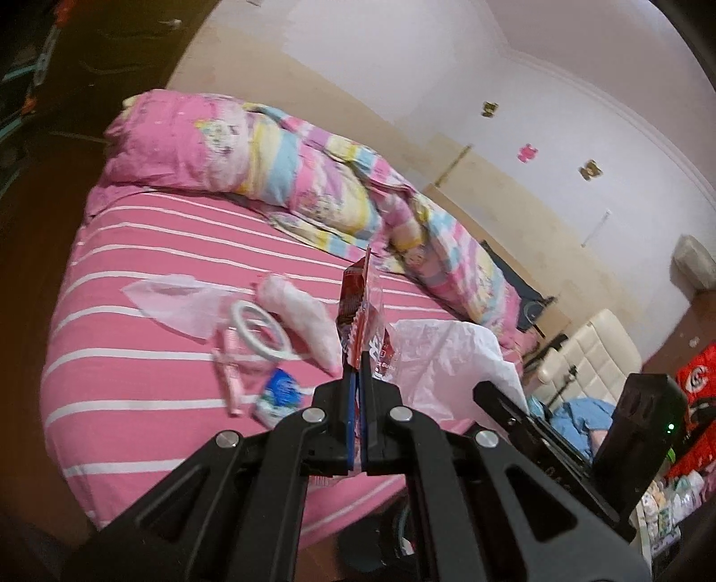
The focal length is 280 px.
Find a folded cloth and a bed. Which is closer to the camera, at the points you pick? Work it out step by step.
Folded cloth: pixel (304, 323), depth ≈ 41.7 cm
Bed: pixel (134, 349), depth ≈ 24.5 cm
Compare the depths: 24.5 < 41.7
Closer to the camera: bed
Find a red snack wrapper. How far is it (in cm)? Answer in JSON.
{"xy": [365, 320], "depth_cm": 12.7}
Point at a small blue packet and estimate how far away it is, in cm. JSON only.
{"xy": [280, 392], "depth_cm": 31.8}
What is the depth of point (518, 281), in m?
1.548
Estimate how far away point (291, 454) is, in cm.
6.2
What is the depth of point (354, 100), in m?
1.598
